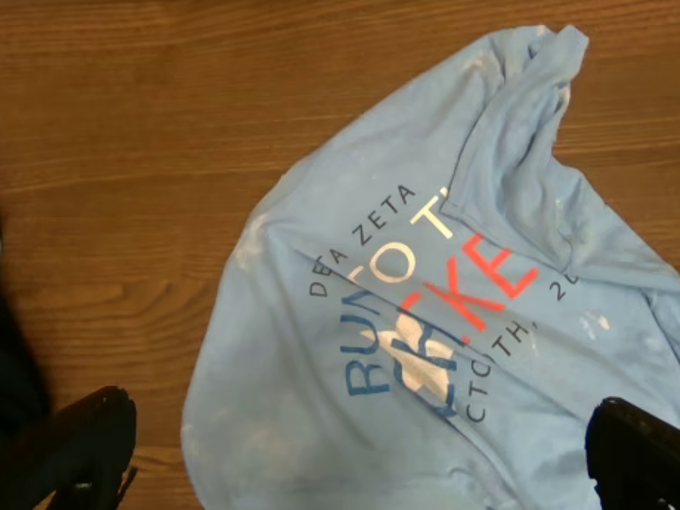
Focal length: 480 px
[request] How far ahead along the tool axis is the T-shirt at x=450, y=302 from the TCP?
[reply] 0.239 metres
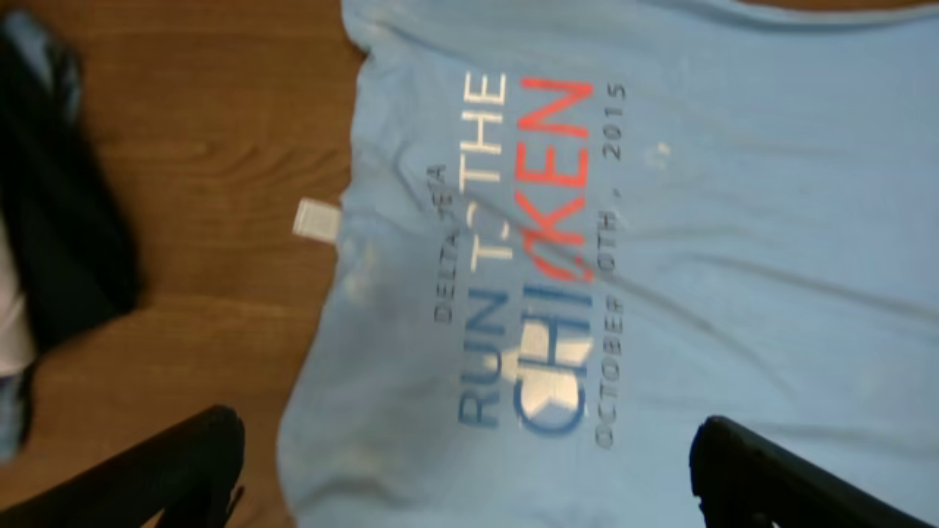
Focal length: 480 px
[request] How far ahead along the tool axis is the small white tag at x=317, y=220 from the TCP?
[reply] 0.282 metres
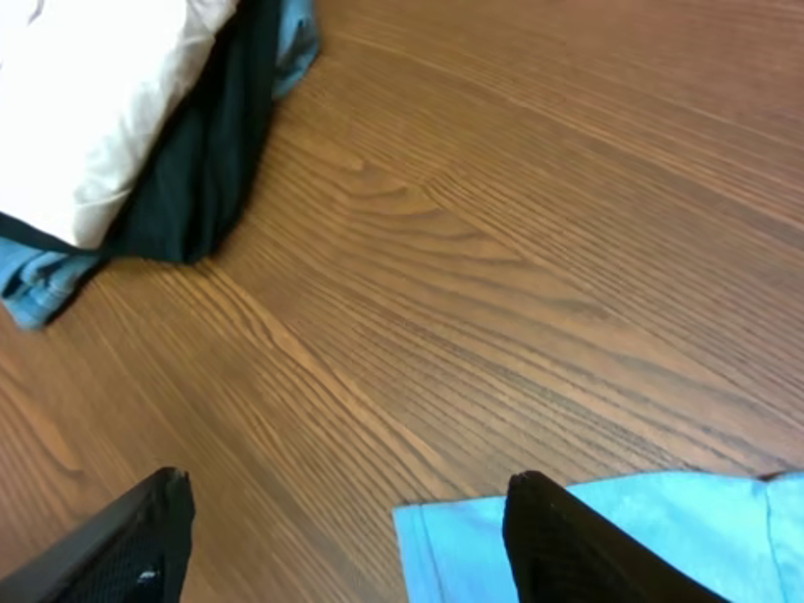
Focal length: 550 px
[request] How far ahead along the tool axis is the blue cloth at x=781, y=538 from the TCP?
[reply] 0.100 metres
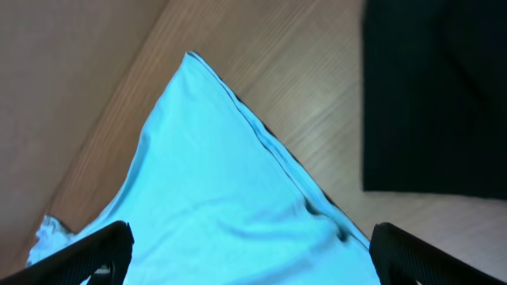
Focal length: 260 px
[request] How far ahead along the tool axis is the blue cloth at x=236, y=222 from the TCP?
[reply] 0.196 metres
